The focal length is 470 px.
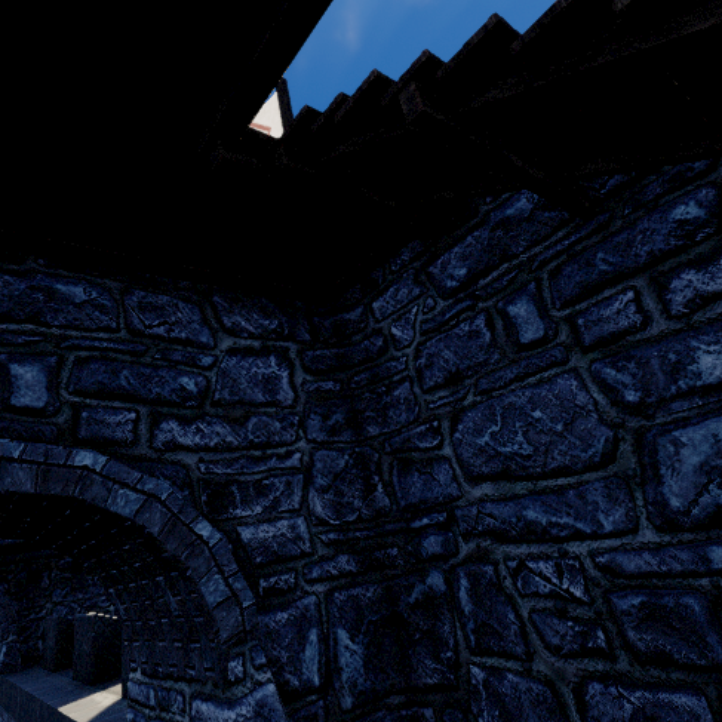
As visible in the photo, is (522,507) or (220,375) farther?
(220,375)

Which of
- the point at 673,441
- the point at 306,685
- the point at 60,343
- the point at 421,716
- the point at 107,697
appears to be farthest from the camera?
the point at 107,697

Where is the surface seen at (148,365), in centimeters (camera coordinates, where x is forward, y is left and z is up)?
(367, 167, -3)

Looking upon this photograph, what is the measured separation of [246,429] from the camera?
4.03 metres

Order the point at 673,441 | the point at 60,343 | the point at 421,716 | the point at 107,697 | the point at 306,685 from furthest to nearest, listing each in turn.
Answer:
the point at 107,697
the point at 421,716
the point at 306,685
the point at 60,343
the point at 673,441

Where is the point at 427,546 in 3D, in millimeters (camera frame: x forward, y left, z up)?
(4087, -537, -1512)

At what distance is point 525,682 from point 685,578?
1336mm

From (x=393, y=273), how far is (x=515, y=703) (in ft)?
11.2

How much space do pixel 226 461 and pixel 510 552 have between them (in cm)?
221

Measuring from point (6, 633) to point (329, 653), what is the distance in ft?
38.9

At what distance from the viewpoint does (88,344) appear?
3.43 m

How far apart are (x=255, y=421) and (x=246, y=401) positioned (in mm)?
195

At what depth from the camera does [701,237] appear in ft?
8.94

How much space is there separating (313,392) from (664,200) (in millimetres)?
3163

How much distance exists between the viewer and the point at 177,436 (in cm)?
362

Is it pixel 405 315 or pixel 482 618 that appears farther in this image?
pixel 405 315

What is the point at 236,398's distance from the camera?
4.07 meters

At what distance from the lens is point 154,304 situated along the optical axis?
3.89 meters

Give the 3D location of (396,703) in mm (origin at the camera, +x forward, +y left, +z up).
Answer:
(3937, -261, -2634)

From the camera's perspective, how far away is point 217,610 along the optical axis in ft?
10.8

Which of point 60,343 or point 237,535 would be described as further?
point 237,535

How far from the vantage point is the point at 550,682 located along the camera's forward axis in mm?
3276

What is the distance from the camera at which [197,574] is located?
129 inches
